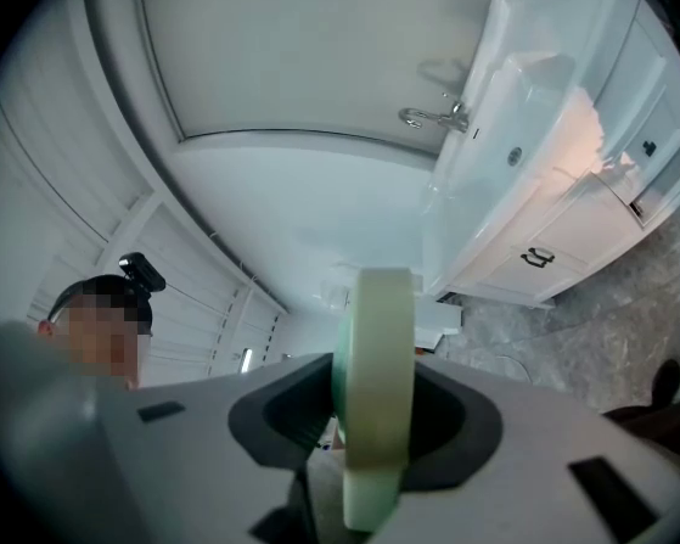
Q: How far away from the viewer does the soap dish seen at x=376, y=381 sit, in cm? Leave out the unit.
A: 7.5
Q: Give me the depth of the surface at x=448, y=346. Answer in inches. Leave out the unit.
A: 69.2
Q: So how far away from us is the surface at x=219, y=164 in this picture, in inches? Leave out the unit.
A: 39.0
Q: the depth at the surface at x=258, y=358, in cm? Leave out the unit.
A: 395.3
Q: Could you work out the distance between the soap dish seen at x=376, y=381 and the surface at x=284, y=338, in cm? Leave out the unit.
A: 490.9
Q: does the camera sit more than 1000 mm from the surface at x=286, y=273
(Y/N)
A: Y
